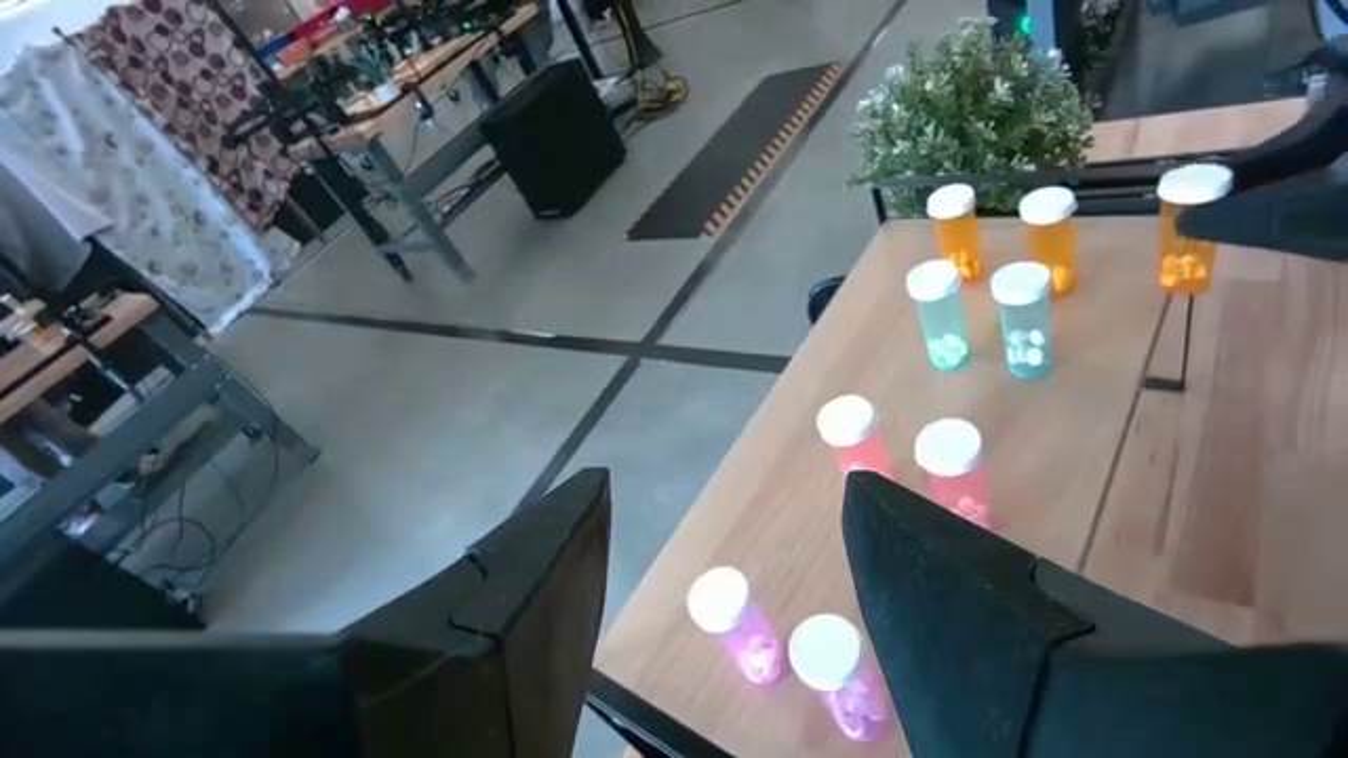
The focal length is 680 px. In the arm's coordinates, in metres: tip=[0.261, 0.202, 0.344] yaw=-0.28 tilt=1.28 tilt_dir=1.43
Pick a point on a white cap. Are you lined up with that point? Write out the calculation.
White cap: pixel (826, 639)
Going straight down, the gripper lands: below the picture
Gap right in the picture: about -0.019 m
Gap up in the picture: about 0.063 m
Picture right, in the arm's axes = (cos(yaw), sin(yaw)) = (cos(-0.28), sin(-0.28)) = (0.961, -0.276)
Picture up, in the arm's axes = (-sin(yaw), cos(yaw)) = (0.276, 0.961)
Move = gap right * picture right + gap up * picture up = -0.019 * (0.961, -0.276) + 0.063 * (0.276, 0.961) = (-0.001, 0.066) m
Goal = tip + move = (0.261, 0.202) + (-0.001, 0.066) = (0.260, 0.268) m
Distance to move = sqrt((-0.001)^2 + 0.066^2) = 0.066 m
Lined up (within 0.02 m)? 0.066 >= 0.02, so no
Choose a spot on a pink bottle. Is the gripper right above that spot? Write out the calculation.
Pink bottle: pixel (723, 611)
Going straight down, the gripper lands: below the picture
Gap right in the picture: about -0.057 m
Gap up in the picture: about 0.083 m
Picture right, in the arm's axes = (cos(yaw), sin(yaw)) = (cos(-0.28), sin(-0.28)) = (0.961, -0.276)
Picture up, in the arm's axes = (-sin(yaw), cos(yaw)) = (0.276, 0.961)
Move = gap right * picture right + gap up * picture up = -0.057 * (0.961, -0.276) + 0.083 * (0.276, 0.961) = (-0.032, 0.095) m
Goal = tip + move = (0.261, 0.202) + (-0.032, 0.095) = (0.229, 0.297) m
Distance to move = sqrt((-0.032)^2 + 0.095^2) = 0.100 m
Lined up (within 0.02 m)? 0.100 >= 0.02, so no
